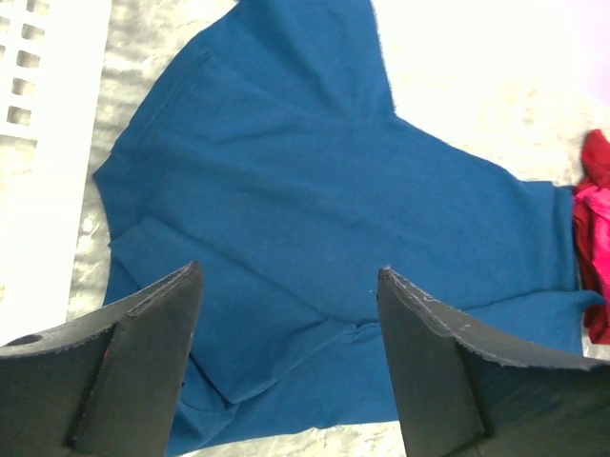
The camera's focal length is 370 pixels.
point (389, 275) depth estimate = 5.4 inches.
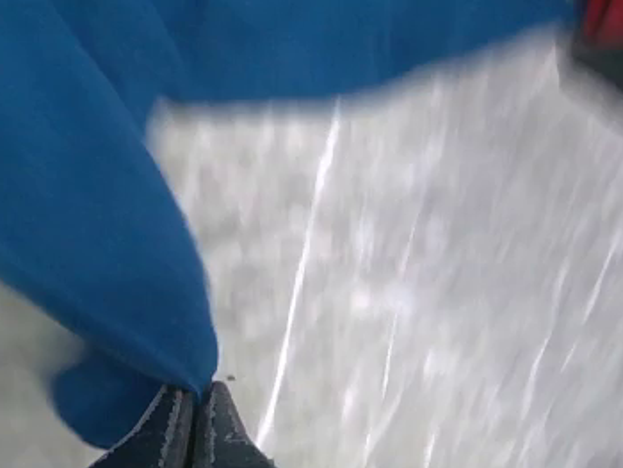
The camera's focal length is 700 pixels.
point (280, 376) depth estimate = 13.9 inches.
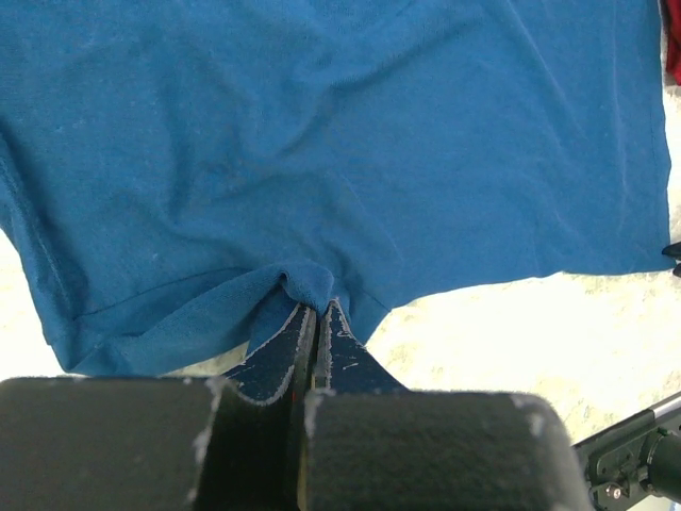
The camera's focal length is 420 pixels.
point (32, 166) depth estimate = 7.7 inches.
